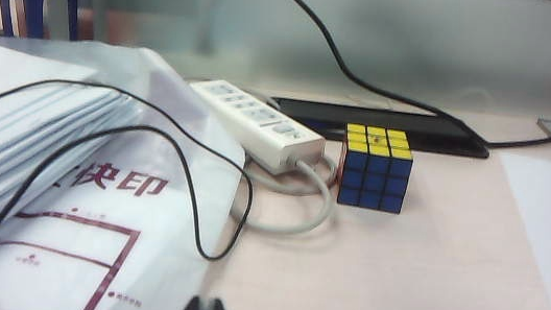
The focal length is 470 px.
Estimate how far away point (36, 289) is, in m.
0.279
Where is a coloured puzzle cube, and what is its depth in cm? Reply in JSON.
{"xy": [376, 159], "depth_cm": 41.4}
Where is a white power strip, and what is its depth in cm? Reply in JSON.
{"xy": [271, 138], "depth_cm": 45.4}
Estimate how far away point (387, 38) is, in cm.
65.7
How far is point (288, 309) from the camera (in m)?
0.320
